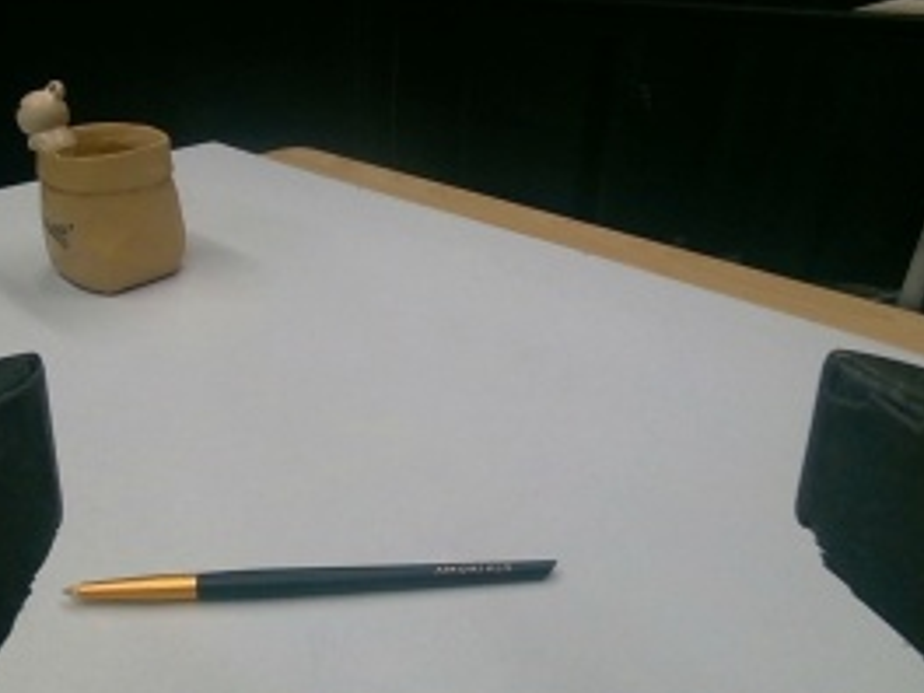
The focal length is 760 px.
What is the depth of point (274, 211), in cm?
54.4
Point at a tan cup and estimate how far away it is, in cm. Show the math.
Pixel: (113, 208)
Edges: (42, 218), (177, 195)
Size in the image = sqrt((177 - 42)^2 + (218 - 195)^2) = 137 px
True size: about 7.3 cm
Depth = focal length * true size / size in the image = 760 * 7.3 / 137 = 40.5 cm
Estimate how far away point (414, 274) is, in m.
0.443
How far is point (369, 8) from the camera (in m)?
1.508
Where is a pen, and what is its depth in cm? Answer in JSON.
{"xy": [267, 582], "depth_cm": 22.6}
